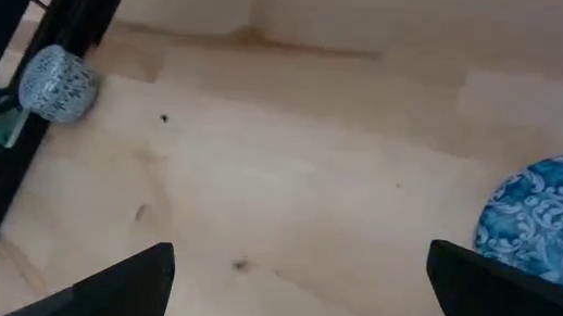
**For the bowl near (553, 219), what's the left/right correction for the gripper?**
Right by 7.7 centimetres

